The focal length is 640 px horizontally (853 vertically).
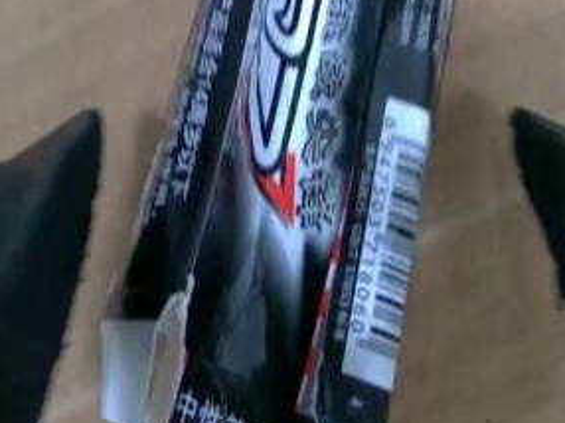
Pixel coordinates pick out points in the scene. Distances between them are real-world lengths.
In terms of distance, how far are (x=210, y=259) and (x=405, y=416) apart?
0.167 feet

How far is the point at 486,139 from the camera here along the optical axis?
152 millimetres

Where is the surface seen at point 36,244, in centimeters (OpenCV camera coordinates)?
(-3.7, 0.4, 9.4)

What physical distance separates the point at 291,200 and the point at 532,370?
5.8 cm

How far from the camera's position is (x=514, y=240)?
0.479ft

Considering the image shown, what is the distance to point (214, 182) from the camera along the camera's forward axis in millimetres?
129

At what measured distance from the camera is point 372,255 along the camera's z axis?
126mm

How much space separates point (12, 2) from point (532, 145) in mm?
147

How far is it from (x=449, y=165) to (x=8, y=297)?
10.3 centimetres

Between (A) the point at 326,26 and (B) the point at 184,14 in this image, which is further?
(B) the point at 184,14

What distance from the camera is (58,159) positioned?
10.8 centimetres

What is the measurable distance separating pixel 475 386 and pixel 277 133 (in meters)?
0.059

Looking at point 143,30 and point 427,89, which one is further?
point 143,30

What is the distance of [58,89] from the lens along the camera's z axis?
17.4 centimetres

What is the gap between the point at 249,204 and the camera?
5.06 inches

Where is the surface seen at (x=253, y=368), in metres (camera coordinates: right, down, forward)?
(-0.005, 0.022, 0.124)

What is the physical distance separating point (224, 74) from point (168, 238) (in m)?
0.028

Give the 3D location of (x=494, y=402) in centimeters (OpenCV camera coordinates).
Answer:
(4.5, 3.0, 13.9)

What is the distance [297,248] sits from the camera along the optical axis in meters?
0.128

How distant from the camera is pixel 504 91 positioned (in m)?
0.153

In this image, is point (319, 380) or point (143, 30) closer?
point (319, 380)
